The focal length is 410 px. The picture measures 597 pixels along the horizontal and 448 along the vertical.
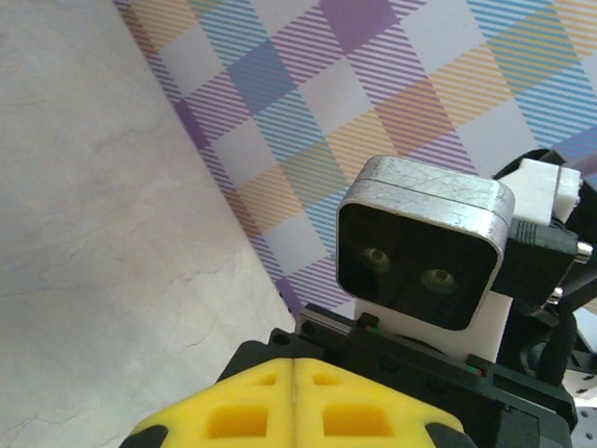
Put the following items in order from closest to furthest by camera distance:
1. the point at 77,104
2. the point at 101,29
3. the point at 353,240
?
the point at 353,240 → the point at 77,104 → the point at 101,29

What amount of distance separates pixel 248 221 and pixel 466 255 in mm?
624

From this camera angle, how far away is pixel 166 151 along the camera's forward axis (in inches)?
20.97

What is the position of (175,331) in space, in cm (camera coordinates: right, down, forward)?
(-11.9, 10.4, 39.1)

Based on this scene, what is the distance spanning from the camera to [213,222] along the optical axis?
557mm

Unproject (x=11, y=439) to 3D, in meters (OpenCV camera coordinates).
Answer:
(-0.166, 0.125, 0.230)

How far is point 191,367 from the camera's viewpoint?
15.32 inches

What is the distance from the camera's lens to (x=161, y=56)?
683 mm

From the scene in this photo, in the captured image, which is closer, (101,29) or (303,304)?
(101,29)

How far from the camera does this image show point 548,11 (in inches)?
21.66

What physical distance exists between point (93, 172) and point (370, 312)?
0.338 m

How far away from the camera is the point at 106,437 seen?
11.08 inches

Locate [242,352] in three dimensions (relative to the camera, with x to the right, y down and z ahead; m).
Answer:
(-0.018, 0.042, 0.133)

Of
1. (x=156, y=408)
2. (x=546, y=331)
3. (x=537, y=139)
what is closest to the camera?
(x=546, y=331)

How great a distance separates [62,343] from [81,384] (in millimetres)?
32

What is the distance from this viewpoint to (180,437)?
60 mm

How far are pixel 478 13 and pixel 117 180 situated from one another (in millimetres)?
527

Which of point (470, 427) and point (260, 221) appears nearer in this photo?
point (470, 427)

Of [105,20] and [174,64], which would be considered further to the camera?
[174,64]

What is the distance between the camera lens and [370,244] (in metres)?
0.114

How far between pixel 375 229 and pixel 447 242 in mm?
18

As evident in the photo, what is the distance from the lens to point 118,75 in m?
0.511

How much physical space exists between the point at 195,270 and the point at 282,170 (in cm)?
27.4
